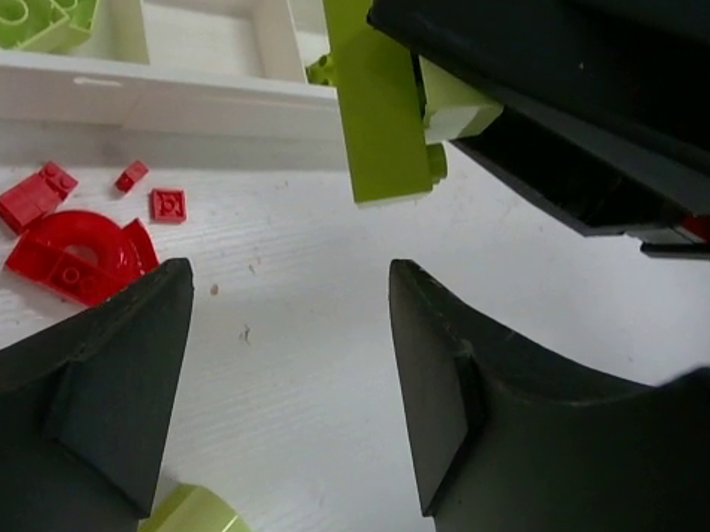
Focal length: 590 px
the lime yellow-green studded plastic brick at [0, 9] left/right from fingers: Left: 121mm
remaining stroke from fingertips to the lime yellow-green studded plastic brick at [0, 9]: 125mm
